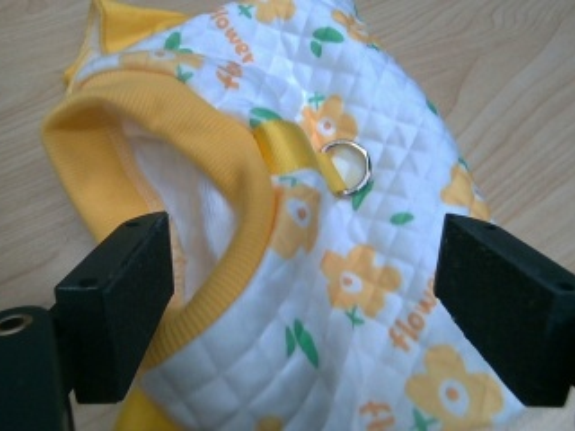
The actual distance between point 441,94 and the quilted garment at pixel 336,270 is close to five inches.
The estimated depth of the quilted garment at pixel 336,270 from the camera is six inches.
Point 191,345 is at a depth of four inches.
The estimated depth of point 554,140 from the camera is eight inches.
